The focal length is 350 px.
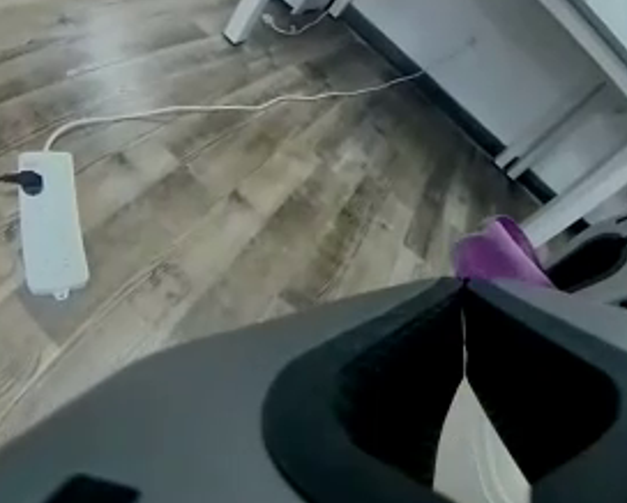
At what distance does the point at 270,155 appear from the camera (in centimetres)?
85.7

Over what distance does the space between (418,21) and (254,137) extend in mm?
1005

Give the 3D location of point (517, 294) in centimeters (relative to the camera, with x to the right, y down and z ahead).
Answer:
(5.5, 1.6, 9.2)

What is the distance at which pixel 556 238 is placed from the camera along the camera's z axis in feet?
4.744

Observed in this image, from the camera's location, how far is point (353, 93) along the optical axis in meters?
1.169

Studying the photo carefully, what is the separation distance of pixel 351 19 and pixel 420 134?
2.241ft

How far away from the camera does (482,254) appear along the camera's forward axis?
0.765 ft

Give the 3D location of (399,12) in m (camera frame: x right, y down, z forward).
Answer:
(0.320, -1.037, 1.279)

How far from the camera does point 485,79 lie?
1.301 metres

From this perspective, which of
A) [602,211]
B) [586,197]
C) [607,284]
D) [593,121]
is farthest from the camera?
[602,211]

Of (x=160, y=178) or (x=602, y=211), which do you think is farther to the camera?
(x=602, y=211)

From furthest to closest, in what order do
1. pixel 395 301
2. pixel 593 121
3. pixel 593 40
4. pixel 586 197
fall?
pixel 593 121, pixel 586 197, pixel 593 40, pixel 395 301

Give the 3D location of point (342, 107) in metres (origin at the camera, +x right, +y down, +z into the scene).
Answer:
(0.075, -0.462, 1.104)

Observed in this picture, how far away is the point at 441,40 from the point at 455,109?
34.7 cm

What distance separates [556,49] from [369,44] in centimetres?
88.6

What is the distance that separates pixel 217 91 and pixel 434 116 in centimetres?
98.9

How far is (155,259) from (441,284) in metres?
0.606

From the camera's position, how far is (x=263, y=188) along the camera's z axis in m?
0.807

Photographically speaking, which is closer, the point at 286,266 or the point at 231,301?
the point at 231,301

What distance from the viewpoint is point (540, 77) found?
1.167m

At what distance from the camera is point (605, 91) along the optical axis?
40.82 inches

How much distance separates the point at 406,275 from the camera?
889 millimetres
